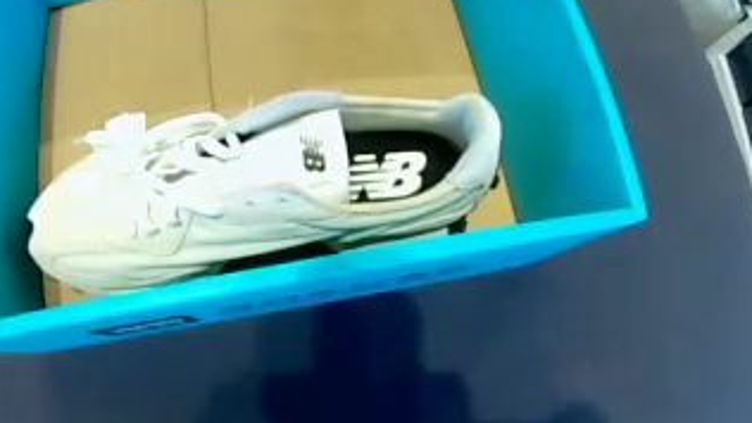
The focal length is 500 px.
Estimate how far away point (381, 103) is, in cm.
26.8
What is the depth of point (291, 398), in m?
0.330
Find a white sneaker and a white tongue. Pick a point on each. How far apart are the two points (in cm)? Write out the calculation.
White sneaker: pixel (177, 200), depth: about 23.8 cm
White tongue: pixel (303, 153), depth: about 24.4 cm
Offset across the image: about 6.8 cm
Depth offset = 24.4 - 23.8 = 0.6 cm
Distance = sqrt(offset across the image^2 + depth offset^2) = sqrt(6.8^2 + 0.6^2) = 6.8 cm
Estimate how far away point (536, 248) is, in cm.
25.9
